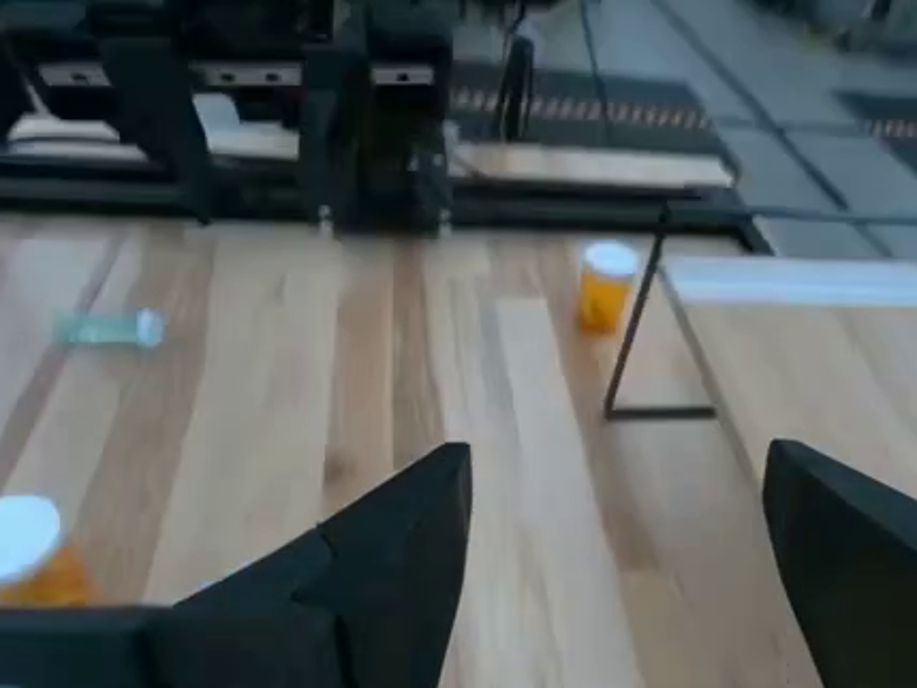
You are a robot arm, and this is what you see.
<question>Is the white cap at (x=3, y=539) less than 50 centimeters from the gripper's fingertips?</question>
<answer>yes</answer>
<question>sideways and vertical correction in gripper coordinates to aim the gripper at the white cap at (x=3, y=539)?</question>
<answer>26.2 centimeters to the left, 13.2 centimeters down</answer>
